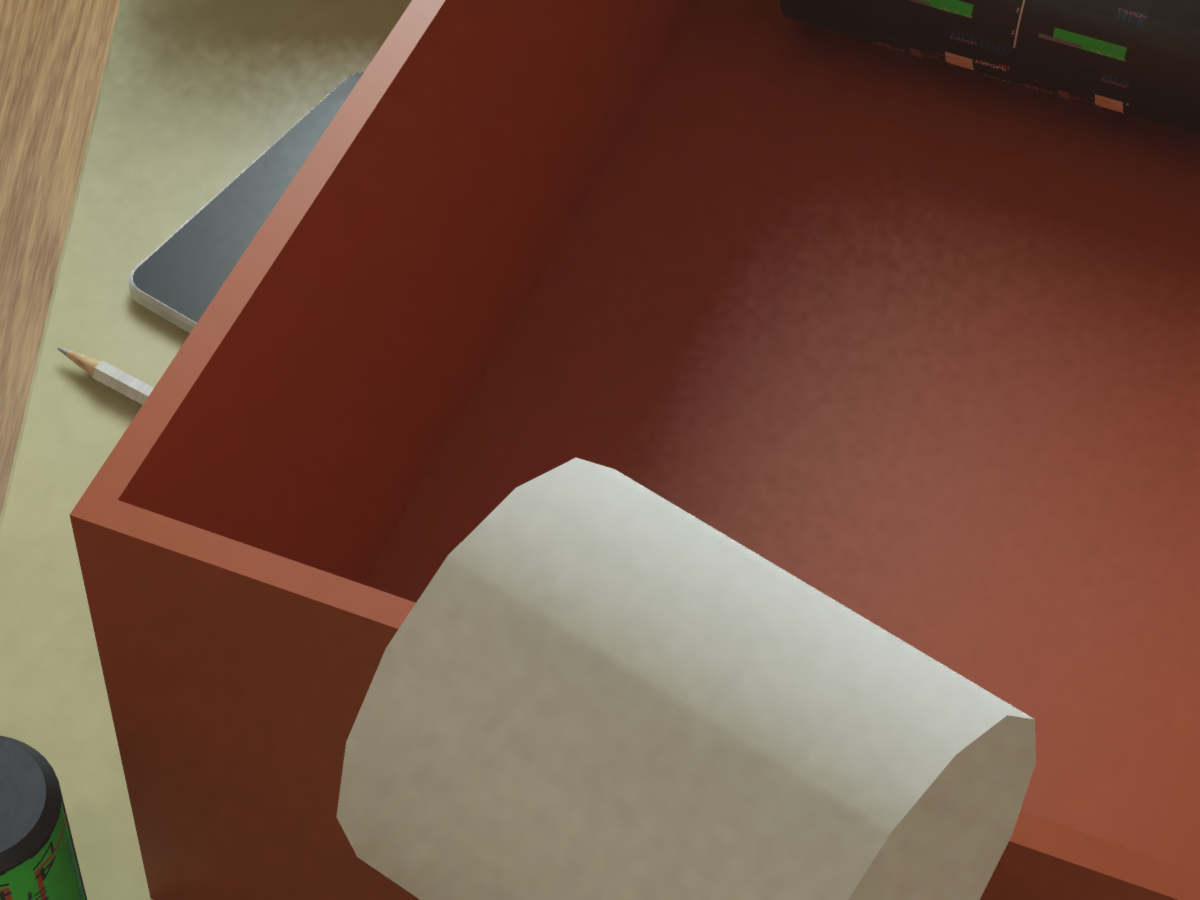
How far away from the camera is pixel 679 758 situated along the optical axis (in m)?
0.525

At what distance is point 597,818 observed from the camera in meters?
0.528

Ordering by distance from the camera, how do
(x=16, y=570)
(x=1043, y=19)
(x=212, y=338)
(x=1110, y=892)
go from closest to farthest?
(x=1110, y=892)
(x=212, y=338)
(x=16, y=570)
(x=1043, y=19)

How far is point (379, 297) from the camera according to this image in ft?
3.651

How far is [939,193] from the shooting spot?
52.13 inches

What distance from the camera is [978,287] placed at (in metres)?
1.291

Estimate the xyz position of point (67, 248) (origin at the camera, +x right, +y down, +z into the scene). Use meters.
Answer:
(-0.221, -0.083, 1.308)

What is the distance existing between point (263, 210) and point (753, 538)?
260mm

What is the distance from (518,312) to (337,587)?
0.370 m

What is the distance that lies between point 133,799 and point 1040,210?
0.479 m

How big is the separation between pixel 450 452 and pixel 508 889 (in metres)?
0.699

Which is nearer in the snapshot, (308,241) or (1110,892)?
(1110,892)

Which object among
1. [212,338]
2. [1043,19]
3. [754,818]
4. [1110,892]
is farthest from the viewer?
[1043,19]

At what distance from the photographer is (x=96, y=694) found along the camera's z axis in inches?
45.95

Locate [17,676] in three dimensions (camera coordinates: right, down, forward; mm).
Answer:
(-216, 84, 1172)

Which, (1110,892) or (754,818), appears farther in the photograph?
(1110,892)

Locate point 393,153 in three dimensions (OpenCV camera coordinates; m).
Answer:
(-0.071, -0.101, 1.080)

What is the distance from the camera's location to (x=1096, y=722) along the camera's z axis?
1.156 metres

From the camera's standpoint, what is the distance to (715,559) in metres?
0.555

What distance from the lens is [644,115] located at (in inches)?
53.27

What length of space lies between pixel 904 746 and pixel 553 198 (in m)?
0.772

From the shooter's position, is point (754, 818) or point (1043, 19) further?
point (1043, 19)

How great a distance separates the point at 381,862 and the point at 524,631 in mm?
59
